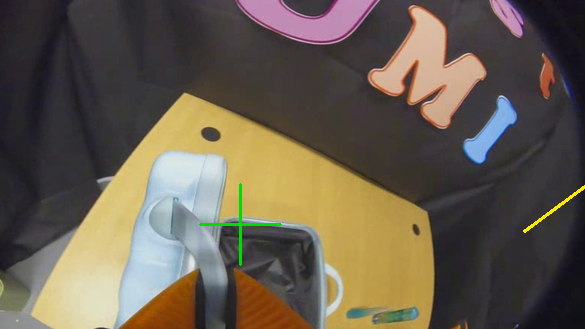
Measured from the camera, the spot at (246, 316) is 83 millimetres away.
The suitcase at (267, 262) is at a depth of 456 millimetres.
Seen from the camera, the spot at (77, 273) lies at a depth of 243 millimetres.
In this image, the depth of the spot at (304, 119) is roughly 696 millimetres.
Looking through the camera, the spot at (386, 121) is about 652 millimetres away.
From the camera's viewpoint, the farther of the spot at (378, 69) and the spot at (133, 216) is the spot at (378, 69).
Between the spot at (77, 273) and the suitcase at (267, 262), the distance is 371 millimetres.
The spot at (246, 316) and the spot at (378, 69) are 604 millimetres apart.
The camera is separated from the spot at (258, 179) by 604 millimetres.
